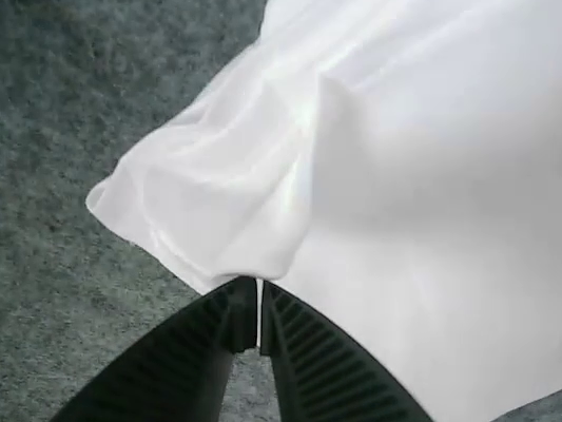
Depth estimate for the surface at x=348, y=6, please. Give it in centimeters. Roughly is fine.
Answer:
12 centimeters or so.
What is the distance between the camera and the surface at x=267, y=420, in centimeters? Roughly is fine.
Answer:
That's 23 centimeters.
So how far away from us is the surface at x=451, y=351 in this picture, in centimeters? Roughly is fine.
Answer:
About 18 centimeters from the camera.
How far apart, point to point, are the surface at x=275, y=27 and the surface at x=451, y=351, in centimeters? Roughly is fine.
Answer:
~13 centimeters
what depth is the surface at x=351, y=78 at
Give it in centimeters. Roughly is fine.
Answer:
Approximately 13 centimeters.
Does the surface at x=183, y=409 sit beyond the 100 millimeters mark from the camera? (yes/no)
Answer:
no
